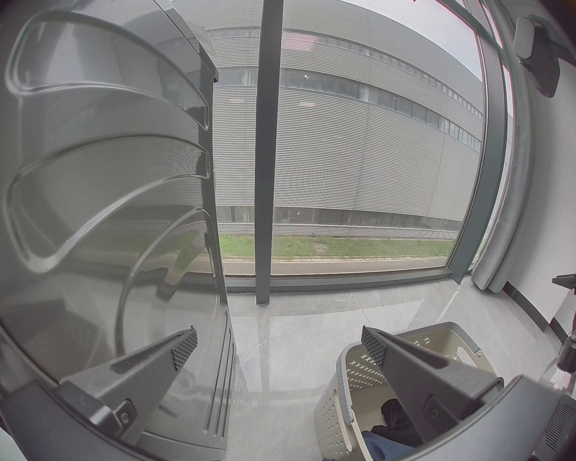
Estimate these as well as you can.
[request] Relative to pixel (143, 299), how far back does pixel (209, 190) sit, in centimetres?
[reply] 19.0
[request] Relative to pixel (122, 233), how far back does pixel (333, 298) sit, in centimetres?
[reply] 79.9
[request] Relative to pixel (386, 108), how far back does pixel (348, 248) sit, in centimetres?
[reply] 27.6
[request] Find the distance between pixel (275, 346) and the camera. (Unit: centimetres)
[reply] 60.9
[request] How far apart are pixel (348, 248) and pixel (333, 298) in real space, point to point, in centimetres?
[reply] 28.2
